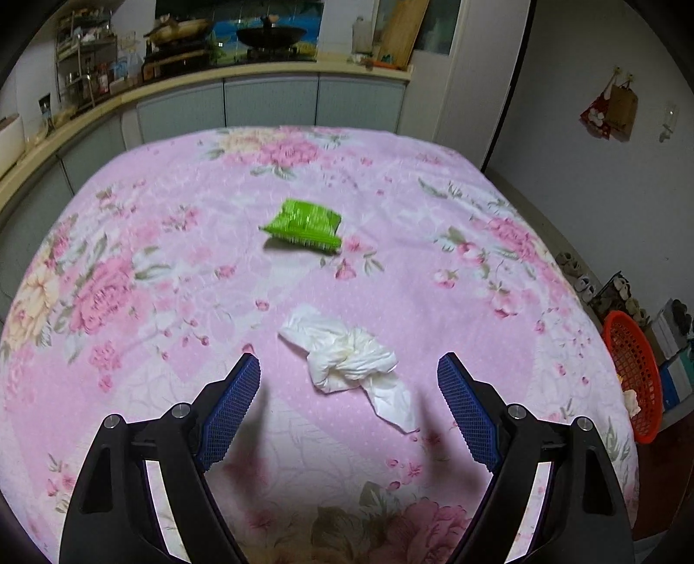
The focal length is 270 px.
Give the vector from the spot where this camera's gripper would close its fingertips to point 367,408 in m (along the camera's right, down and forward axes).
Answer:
(0.012, 0.031, 0.005)

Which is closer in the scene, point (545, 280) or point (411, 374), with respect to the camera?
point (411, 374)

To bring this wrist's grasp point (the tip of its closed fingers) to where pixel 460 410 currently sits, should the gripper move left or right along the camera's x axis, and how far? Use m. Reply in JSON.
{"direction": "right", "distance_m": 0.044}

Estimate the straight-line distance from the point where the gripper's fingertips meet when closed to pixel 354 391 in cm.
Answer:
2.5

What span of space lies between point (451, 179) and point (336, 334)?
292mm

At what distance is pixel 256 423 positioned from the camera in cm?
12.2

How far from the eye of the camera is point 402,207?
26.3 cm

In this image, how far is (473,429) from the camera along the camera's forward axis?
0.075 metres

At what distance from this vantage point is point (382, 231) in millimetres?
231

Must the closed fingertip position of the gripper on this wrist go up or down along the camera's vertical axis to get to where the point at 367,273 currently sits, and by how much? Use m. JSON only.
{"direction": "up", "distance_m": 0.045}

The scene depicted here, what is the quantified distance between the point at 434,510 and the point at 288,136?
1.429 ft

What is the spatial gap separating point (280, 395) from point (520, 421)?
0.380 feet

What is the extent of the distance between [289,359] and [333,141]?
32.2 cm

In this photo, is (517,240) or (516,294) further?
(517,240)

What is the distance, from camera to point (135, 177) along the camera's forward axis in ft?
0.810

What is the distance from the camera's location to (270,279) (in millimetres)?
183

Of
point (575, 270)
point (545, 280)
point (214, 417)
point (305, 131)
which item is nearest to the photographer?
point (214, 417)

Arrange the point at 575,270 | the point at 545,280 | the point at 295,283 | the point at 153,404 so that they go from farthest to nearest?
the point at 575,270 → the point at 545,280 → the point at 295,283 → the point at 153,404

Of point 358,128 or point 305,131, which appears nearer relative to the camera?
point 305,131

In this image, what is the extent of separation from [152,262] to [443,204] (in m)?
0.296

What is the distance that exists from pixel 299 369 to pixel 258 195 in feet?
0.594

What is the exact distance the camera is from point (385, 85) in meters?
0.871

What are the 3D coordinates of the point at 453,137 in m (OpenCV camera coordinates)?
(0.421, -0.592, 0.869)

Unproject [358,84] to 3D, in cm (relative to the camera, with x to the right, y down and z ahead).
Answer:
(4.8, -81.8, 84.6)

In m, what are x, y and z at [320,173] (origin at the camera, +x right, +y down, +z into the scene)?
(-0.030, -0.131, 0.285)

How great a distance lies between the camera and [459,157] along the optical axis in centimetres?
41.2

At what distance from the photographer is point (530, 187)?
1739 mm
